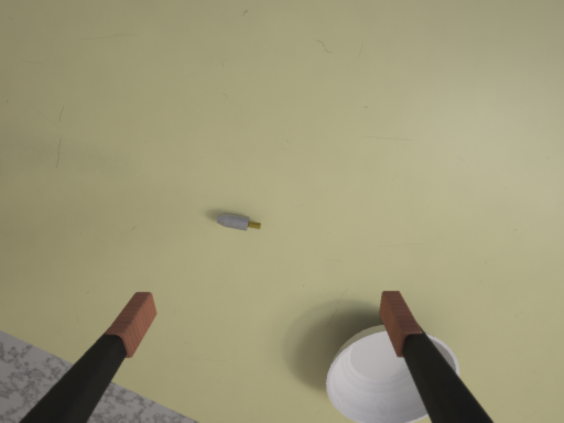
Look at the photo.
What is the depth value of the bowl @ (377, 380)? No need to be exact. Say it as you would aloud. Thirty centimetres
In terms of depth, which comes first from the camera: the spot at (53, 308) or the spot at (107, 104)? The spot at (107, 104)
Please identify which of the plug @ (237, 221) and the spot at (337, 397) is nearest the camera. The plug @ (237, 221)
